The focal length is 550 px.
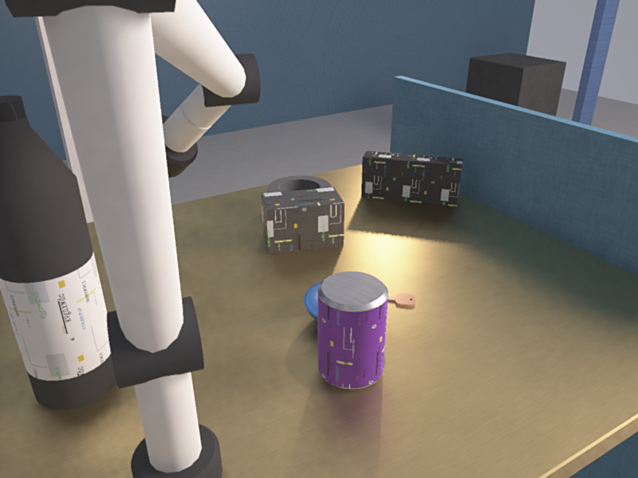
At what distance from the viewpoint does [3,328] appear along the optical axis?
2.266 ft

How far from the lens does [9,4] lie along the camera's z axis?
204mm

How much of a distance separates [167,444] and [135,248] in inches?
8.10

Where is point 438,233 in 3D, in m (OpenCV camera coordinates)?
(0.202, -0.009, 0.923)

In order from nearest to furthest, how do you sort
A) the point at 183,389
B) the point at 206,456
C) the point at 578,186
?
the point at 183,389 < the point at 206,456 < the point at 578,186

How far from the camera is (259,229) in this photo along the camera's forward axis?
3.088 ft

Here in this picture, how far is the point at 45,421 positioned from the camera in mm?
553

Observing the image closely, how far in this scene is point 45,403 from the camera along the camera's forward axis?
22.30 inches

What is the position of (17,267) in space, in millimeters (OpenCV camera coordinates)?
(-270, 25, 487)

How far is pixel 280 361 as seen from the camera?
634mm

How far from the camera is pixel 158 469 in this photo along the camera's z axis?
0.46 meters

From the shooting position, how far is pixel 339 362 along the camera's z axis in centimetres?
57.4

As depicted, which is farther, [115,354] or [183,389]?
[183,389]

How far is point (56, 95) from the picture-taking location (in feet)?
6.17

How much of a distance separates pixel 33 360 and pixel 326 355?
0.29 meters

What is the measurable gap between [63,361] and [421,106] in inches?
33.95

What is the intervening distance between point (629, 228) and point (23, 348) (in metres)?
0.81

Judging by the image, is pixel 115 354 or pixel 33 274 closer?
pixel 115 354

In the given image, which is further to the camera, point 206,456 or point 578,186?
point 578,186

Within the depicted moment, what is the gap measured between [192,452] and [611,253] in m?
0.70

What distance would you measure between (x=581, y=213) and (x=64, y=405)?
0.78 meters

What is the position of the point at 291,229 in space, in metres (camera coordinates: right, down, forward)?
(-0.043, -0.016, 0.849)

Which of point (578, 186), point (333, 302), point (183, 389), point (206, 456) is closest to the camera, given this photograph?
point (183, 389)
